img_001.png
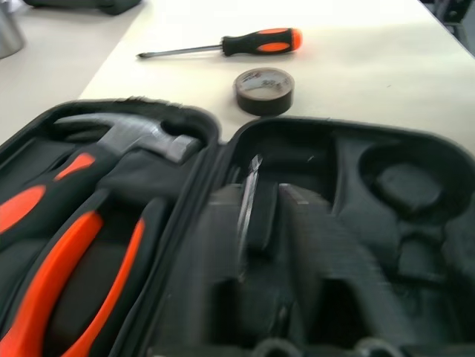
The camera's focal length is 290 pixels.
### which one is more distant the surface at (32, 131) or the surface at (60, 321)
surface at (32, 131)

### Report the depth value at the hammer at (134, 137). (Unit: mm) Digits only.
195

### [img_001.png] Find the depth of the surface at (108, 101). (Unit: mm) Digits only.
213

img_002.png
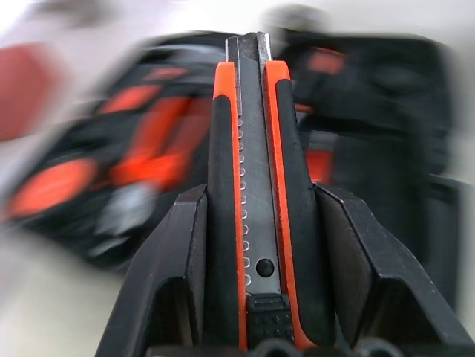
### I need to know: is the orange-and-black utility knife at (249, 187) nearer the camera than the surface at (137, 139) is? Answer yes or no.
Yes.

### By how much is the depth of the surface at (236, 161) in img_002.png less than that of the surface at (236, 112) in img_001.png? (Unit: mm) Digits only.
158

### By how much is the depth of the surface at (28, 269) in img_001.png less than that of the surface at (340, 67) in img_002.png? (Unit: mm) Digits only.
88

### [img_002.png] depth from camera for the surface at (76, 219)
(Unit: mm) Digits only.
179

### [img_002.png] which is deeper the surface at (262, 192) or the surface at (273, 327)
surface at (262, 192)

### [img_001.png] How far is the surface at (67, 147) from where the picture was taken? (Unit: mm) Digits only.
191

